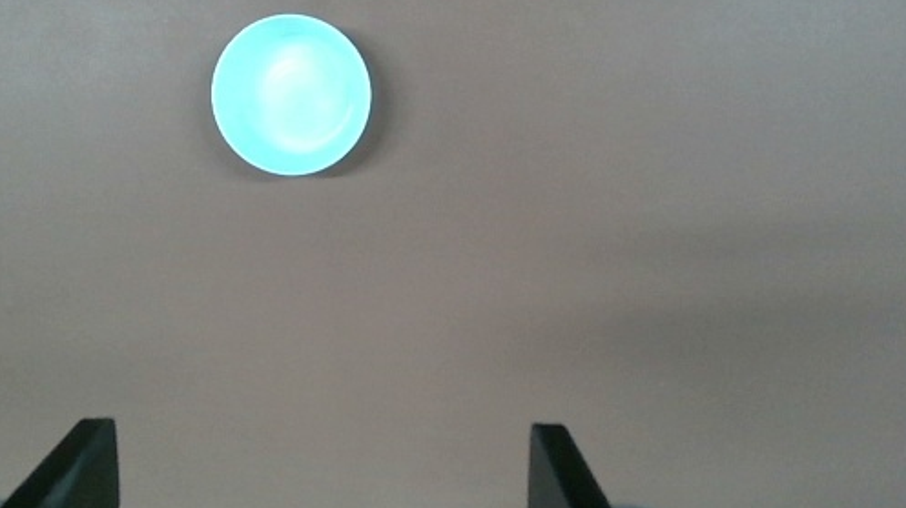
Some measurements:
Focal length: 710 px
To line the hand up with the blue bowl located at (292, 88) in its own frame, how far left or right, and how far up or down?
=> 5.2 cm left, 8.8 cm up
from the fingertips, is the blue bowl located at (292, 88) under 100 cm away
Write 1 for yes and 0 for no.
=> 1
